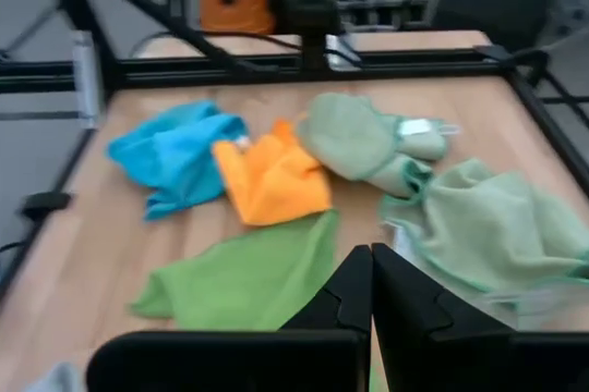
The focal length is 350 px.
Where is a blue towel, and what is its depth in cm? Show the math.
Pixel: (161, 152)
Edges: (139, 183), (243, 123)
Span in pixels = √((243 - 139)² + (183 - 123)²) = 120 px
Real span ≈ 16.9 cm
Distance from the camera = focal length · real span / span in pixels = 350 · 16.9 / 120 = 49.3 cm
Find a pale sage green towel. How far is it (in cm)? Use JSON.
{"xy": [496, 233], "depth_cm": 38.5}
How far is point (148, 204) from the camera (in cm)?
44.9
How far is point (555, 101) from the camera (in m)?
1.995
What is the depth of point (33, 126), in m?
1.761
